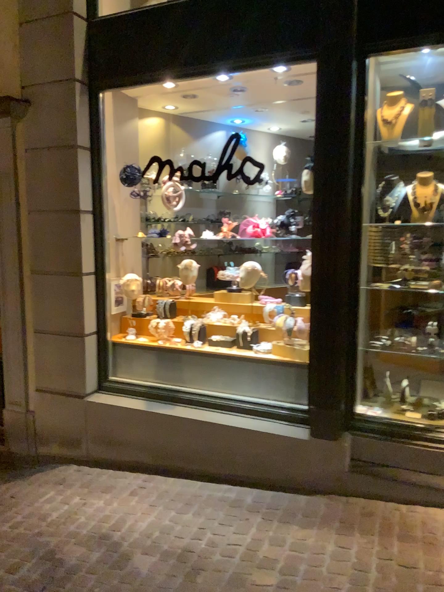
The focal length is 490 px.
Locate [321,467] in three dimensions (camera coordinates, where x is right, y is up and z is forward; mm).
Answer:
(639, -1130, 3113)

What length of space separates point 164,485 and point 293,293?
169 centimetres

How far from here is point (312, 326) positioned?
10.1 feet

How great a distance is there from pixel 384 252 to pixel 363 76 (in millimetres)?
1125

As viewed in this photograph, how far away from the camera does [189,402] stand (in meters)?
3.68

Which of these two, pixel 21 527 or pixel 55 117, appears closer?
pixel 21 527

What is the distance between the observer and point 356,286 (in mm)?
3170

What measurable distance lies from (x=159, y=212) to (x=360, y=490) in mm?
2727

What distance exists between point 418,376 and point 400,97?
1.93 m

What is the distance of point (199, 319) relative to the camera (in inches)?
163

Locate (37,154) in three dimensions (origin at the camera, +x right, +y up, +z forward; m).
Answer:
(-1.43, 1.05, 3.81)

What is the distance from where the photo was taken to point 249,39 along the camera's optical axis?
319cm

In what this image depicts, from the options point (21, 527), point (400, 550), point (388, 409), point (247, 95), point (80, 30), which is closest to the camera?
point (400, 550)

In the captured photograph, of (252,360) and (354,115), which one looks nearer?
(354,115)

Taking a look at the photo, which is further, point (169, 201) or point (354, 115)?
point (169, 201)

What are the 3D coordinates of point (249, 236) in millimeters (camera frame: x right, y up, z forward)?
(224, 418, 3811)

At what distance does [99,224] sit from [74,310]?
705 mm

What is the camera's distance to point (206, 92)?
4.03 metres

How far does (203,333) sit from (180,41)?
214cm

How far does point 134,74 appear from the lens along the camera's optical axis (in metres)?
3.56

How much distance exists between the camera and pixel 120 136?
13.8 feet

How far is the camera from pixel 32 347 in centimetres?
404

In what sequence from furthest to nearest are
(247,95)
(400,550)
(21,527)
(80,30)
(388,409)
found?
(247,95) → (80,30) → (388,409) → (21,527) → (400,550)
